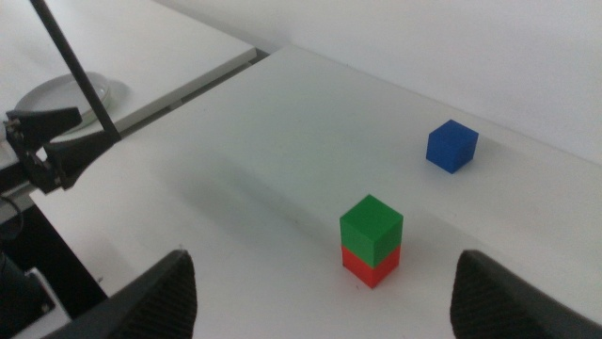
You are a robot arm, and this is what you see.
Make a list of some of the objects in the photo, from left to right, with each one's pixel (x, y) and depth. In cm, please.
- green cube: [372, 230]; 44.6 cm
- blue cube: [451, 146]; 60.1 cm

